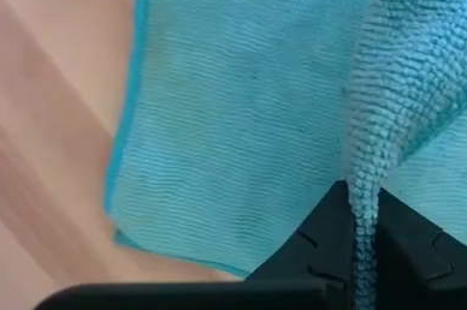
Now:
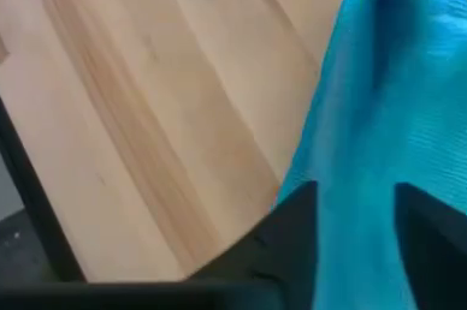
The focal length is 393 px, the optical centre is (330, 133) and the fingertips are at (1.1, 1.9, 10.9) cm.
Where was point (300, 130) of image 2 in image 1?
[124, 76]
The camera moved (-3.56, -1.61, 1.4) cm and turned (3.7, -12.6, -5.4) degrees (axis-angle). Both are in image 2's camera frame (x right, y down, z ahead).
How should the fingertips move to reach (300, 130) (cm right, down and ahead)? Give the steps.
In image 1: (124, 76)
Lens distortion: small
Without the rotation = (124, 76) rotated by (-3.7, 12.6, 5.4) degrees = (230, 92)
Disparity in x = 230 - 300 = -70 px
Pixels from centre = 230 - 330 = -100 px
Depth = (focal length × move right - pixels from centre × move ahead) / disparity = (393 × (-3.56) - (-100) × 1.4) / (-70) = (-1399.08 - (-140)) / (-70) = -1259.08 / (-70) = 18.0 cm
Right of the camera = (x - centre x) × depth / focal length = (300 - 330) × 18.0 / 393 = -1.4 cm
Down from the camera = (y - centre y) × depth / focal length = (130 - 133) × 18.0 / 393 = -0.1 cm
Offset = (right, down, depth) - fingertips = (-1.4, -0.1, 18.0) - (1.1, 1.9, 10.9) = (-2.5, -2.0, 7.1) cm
Between the fingers? no
